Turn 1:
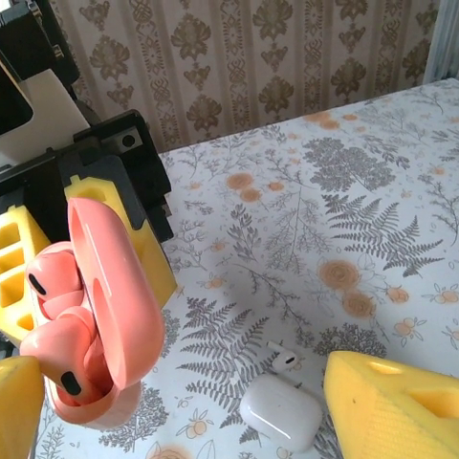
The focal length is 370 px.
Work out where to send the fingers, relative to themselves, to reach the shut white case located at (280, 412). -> Right: 7.8 centimeters, then down: 17.6 centimeters, then forward: 12.9 centimeters
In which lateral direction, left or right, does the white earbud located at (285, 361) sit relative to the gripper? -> Right
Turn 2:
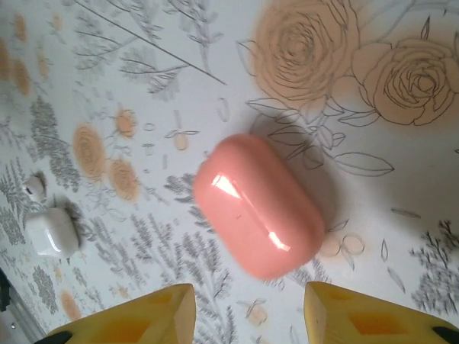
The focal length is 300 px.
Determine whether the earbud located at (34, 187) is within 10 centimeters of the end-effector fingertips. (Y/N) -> N
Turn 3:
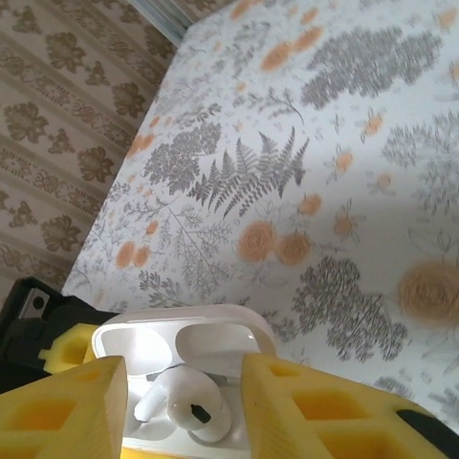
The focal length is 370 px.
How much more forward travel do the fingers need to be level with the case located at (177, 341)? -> 1.5 centimeters
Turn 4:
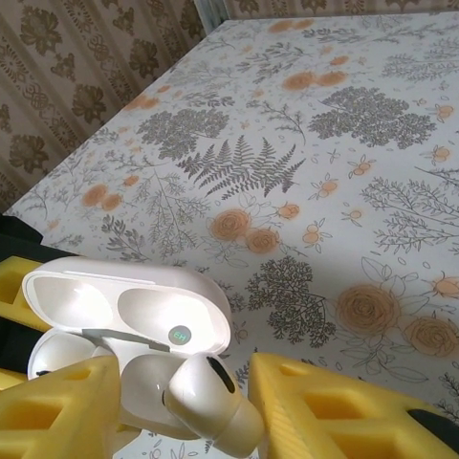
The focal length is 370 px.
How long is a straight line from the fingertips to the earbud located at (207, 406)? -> 1.8 centimeters
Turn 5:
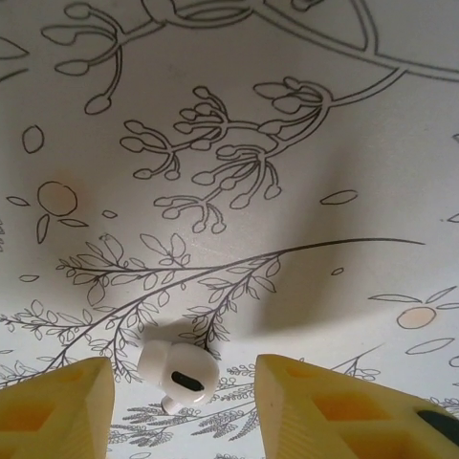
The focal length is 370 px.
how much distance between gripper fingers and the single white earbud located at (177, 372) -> 0.3 centimeters
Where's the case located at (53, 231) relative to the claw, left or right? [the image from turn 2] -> Left
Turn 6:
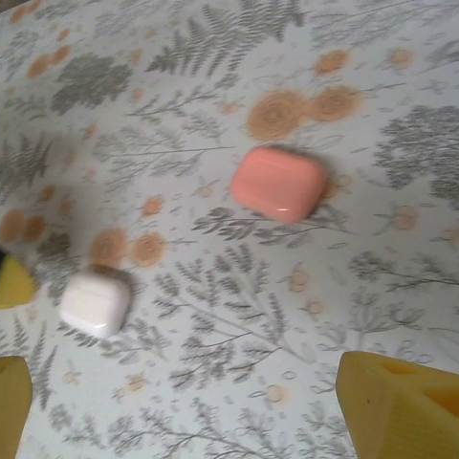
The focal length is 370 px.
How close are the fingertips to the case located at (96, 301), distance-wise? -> 19.3 centimeters
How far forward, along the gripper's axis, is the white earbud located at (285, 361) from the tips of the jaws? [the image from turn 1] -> 17.5 centimeters
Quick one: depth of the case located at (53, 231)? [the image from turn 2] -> 24.3 centimeters
